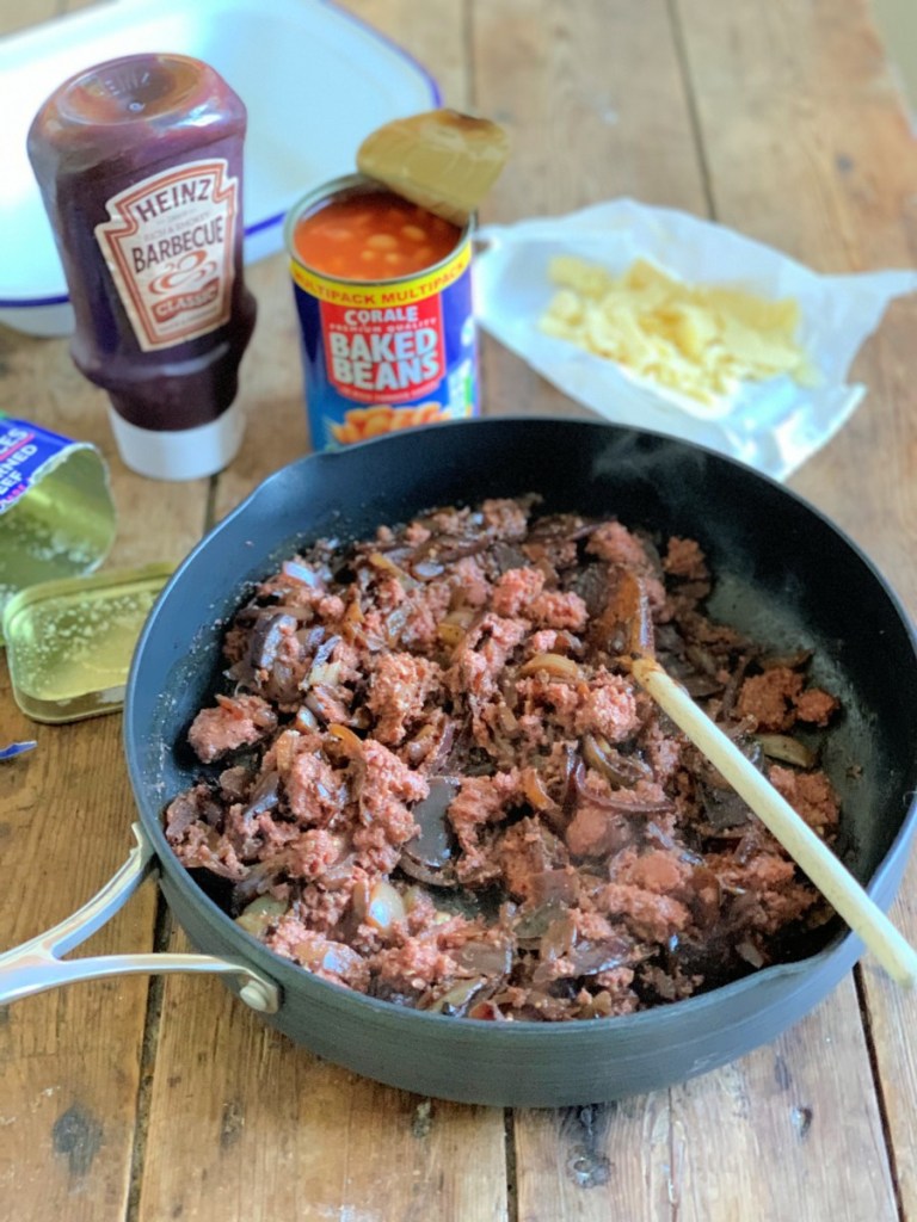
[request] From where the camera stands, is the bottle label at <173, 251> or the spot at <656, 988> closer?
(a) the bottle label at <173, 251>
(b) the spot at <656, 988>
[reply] b
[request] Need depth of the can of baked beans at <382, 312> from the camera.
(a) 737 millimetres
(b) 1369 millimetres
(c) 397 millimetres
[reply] a
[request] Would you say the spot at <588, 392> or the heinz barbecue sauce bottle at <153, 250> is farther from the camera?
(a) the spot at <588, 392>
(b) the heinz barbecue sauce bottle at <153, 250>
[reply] a
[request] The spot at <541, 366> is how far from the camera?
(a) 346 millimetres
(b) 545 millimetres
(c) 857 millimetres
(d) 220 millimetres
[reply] c
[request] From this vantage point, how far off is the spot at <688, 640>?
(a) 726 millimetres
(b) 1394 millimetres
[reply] a
